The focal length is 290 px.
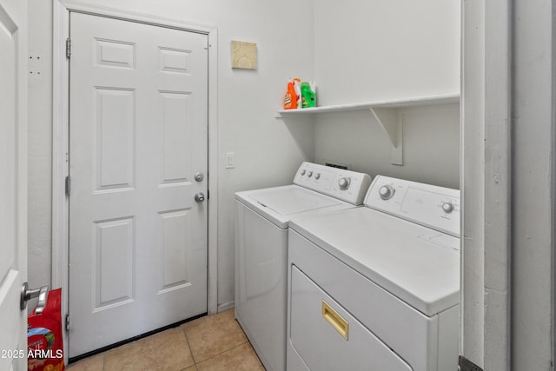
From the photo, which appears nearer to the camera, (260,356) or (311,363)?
(311,363)

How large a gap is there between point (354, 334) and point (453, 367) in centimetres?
29

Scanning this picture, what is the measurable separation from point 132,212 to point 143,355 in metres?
0.90

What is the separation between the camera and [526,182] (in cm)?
36

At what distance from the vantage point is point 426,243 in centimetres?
111

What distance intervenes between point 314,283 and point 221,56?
168 cm

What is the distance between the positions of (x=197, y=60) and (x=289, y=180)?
114cm

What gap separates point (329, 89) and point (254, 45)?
66 cm

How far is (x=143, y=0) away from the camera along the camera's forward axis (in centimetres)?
180

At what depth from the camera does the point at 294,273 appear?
1.35 meters

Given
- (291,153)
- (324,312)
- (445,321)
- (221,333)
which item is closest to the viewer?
(445,321)

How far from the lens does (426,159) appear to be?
1603 mm

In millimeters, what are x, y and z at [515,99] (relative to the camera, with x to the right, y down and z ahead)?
(298, -108, 360)

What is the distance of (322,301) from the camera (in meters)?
1.14

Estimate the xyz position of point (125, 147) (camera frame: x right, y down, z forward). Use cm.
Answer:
(-97, -24, 182)

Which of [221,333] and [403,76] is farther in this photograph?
[221,333]

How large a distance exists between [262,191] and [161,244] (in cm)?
79

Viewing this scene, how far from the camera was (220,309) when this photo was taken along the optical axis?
2223 millimetres

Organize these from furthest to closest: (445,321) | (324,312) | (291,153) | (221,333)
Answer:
(291,153) > (221,333) > (324,312) > (445,321)

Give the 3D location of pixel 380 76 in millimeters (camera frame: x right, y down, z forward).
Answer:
(656, -704, 1844)

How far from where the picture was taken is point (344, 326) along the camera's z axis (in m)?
1.03

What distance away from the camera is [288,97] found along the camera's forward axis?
2264 mm

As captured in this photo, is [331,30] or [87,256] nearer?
[87,256]
